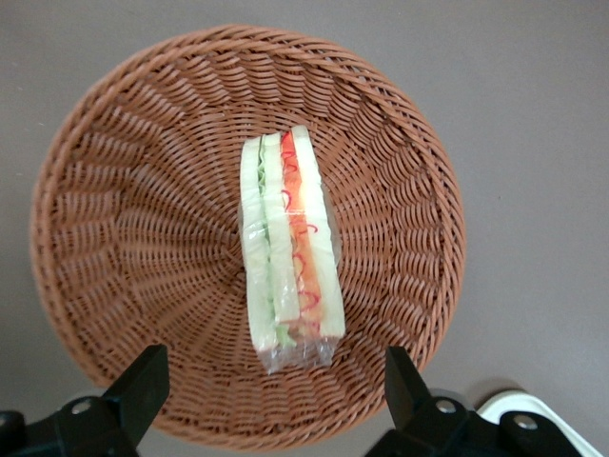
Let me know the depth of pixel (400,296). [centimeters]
28.6
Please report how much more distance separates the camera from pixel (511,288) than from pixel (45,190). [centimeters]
7.4
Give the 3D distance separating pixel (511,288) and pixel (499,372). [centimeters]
7.8
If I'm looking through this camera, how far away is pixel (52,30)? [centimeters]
27.5
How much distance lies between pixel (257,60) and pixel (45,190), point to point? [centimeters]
16.4
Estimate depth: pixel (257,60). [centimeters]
23.8
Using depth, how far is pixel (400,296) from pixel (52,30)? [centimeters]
33.0
